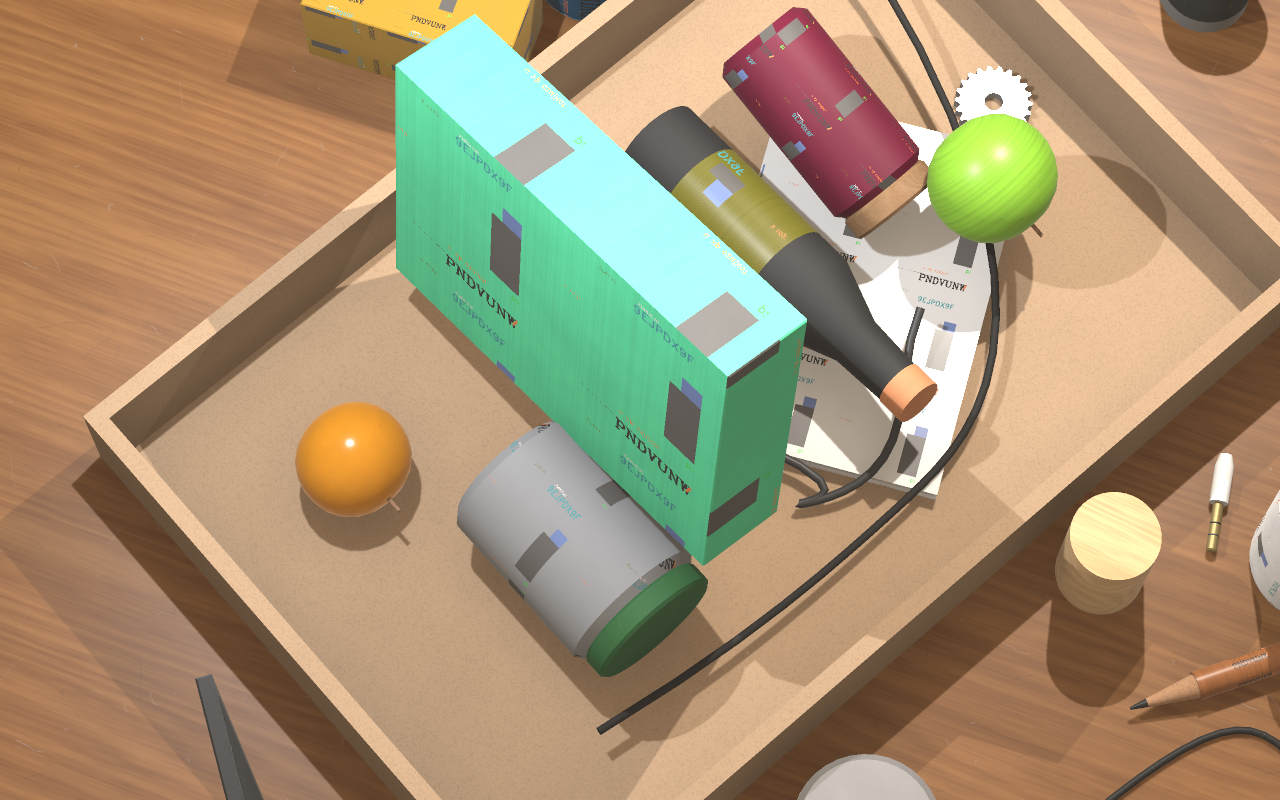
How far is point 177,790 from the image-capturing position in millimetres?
2109

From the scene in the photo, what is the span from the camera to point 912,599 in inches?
81.51

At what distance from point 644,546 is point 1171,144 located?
0.40 metres

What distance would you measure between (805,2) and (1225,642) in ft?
1.54

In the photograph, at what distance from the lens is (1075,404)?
2184mm

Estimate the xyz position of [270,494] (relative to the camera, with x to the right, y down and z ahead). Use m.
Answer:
(-0.217, 0.056, 2.162)

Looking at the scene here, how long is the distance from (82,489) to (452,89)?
14.16 inches

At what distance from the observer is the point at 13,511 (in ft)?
7.09

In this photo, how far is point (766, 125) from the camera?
7.109 ft

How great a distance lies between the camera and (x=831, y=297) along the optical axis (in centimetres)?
212.8

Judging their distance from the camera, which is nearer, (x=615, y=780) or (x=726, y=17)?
(x=615, y=780)

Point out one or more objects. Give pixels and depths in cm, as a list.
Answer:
- jar (827, 121): 214.6 cm
- cylinder (1107, 552): 208.1 cm

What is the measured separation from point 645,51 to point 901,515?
33.2 cm

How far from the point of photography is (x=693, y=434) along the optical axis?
6.458 feet

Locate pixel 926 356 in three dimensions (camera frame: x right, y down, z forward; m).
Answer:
(0.170, -0.026, 2.182)

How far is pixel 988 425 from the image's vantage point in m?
2.18

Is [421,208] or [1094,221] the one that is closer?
[421,208]
